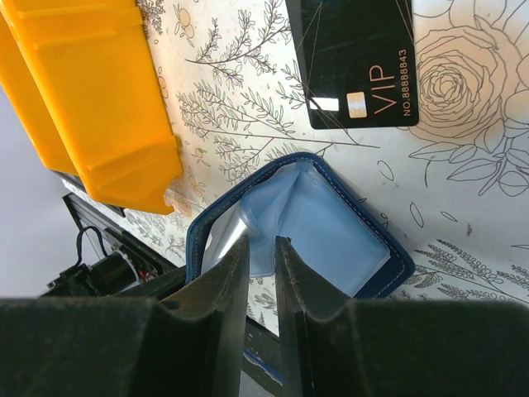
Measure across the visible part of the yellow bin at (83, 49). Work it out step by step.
Physical size ≈ 7.7 cm
Edge pixels: (53, 121), (154, 74)
Size in pixels = √((154 - 53)² + (121 - 74)²) = 111 px
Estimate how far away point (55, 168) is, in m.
0.295
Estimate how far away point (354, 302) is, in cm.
3.4
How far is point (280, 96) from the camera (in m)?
0.170
